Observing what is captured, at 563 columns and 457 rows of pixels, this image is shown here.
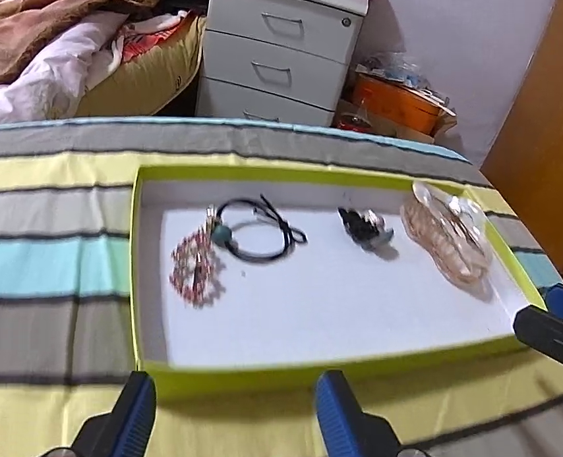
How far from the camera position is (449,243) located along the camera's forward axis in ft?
0.919

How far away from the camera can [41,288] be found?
0.651ft

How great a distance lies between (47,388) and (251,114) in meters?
1.023

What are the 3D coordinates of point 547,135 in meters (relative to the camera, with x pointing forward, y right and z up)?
(0.962, 0.766, 0.285)

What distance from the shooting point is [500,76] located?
1.258 meters

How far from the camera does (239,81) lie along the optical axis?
104.5 centimetres

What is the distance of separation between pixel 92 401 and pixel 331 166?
0.283 meters

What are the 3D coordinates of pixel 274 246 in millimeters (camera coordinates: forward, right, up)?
(267, -5, -12)

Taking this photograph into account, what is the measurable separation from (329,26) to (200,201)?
813 millimetres

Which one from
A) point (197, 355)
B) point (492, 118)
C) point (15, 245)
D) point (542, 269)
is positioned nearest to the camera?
point (197, 355)

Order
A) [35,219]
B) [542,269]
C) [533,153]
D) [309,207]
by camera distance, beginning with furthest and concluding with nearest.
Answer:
[533,153] > [542,269] > [309,207] > [35,219]

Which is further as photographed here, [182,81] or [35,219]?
[182,81]

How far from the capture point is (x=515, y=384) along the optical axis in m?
0.232

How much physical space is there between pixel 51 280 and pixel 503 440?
0.290 metres

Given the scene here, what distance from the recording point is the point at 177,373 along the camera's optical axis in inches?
6.03

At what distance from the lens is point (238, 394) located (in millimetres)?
182

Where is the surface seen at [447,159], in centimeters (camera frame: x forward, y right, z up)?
(46.1, 20.2, 8.7)

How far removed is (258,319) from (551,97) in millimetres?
1211

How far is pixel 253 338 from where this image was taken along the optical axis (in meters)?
0.210

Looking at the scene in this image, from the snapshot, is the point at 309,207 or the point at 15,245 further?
the point at 309,207

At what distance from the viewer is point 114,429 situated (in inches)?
3.13

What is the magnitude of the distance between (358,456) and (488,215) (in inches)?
14.79

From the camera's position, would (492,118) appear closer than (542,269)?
No
